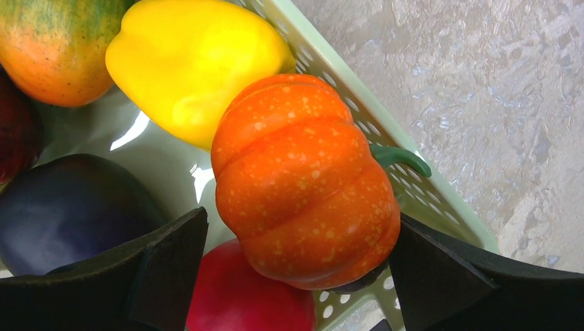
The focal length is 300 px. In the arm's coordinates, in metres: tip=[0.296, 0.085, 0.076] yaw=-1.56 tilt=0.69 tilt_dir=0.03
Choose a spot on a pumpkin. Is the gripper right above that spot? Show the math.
Pumpkin: pixel (309, 209)
Going straight down, the gripper lands at: (293, 222)
Offset right in the image ~ 0.006 m
Offset up in the image ~ 0.021 m
Image right, in the arm's axes = (cos(yaw), sin(yaw)) = (cos(-1.56), sin(-1.56)) = (0.011, -1.000)
Image up, in the arm's axes = (-sin(yaw), cos(yaw)) = (1.000, 0.011)
Move = offset right * image right + offset up * image up = 0.006 * (0.011, -1.000) + 0.021 * (1.000, 0.011) = (0.021, -0.006) m
New position = tip + move = (0.296, 0.085) + (0.021, -0.006) = (0.317, 0.079) m
Length of the move = sqrt(0.021**2 + (-0.006)**2) = 0.022 m
Lined up (within 0.02 m)? 0.022 >= 0.02, so no
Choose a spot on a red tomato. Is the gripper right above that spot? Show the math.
Red tomato: pixel (242, 301)
Going straight down, the gripper lands at: (293, 222)
Offset right in the image ~ -0.024 m
Offset up in the image ~ -0.036 m
Image right, in the arm's axes = (cos(yaw), sin(yaw)) = (cos(-1.56), sin(-1.56)) = (0.011, -1.000)
Image up, in the arm's axes = (-sin(yaw), cos(yaw)) = (1.000, 0.011)
Move = offset right * image right + offset up * image up = -0.024 * (0.011, -1.000) + (-0.036) * (1.000, 0.011) = (-0.036, 0.024) m
New position = tip + move = (0.296, 0.085) + (-0.036, 0.024) = (0.260, 0.109) m
Length of the move = sqrt((-0.036)**2 + 0.024**2) = 0.043 m
Lined up (within 0.02 m)? 0.043 >= 0.02, so no
